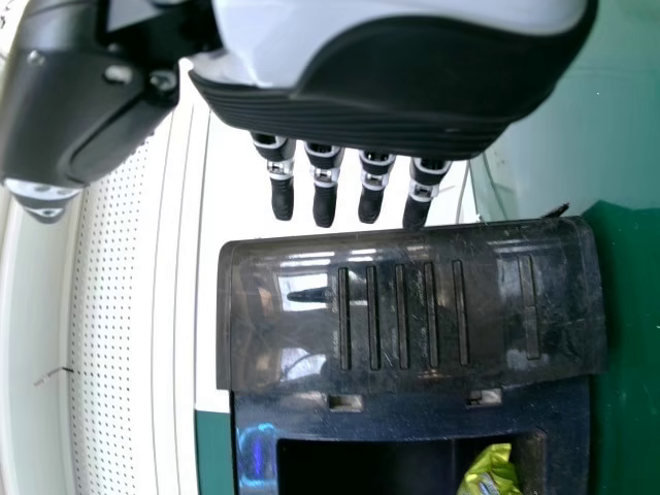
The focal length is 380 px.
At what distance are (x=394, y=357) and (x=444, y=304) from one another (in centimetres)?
4.5

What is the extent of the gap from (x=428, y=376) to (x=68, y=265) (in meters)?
1.023

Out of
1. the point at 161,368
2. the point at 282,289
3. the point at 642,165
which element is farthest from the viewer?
the point at 161,368

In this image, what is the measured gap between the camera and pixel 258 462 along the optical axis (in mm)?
229

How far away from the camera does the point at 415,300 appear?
22.8cm

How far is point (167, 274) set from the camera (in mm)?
826

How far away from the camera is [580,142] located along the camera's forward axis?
0.254 m

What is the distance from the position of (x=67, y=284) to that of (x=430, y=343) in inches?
39.88

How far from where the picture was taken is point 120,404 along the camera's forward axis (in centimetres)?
73.2

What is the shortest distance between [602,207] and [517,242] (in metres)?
0.073

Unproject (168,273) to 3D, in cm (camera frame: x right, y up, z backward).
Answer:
(-41.4, -12.0, -82.5)

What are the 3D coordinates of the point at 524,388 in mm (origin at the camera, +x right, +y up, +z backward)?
(123, -113, -225)

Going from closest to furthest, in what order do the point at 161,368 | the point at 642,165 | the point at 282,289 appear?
the point at 642,165 < the point at 282,289 < the point at 161,368

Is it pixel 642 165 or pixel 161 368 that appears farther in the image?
pixel 161 368

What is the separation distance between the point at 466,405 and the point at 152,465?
0.816m

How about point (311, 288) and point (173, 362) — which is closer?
point (311, 288)

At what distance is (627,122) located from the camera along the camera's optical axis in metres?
0.187

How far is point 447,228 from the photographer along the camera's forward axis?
0.238 meters

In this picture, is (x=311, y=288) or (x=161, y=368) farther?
(x=161, y=368)

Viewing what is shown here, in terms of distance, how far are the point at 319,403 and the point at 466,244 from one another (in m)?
0.144

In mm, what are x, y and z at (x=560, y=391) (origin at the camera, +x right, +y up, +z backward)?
(149, -117, -219)

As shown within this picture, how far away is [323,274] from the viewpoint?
0.242 meters

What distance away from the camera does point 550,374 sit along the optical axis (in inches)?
7.91
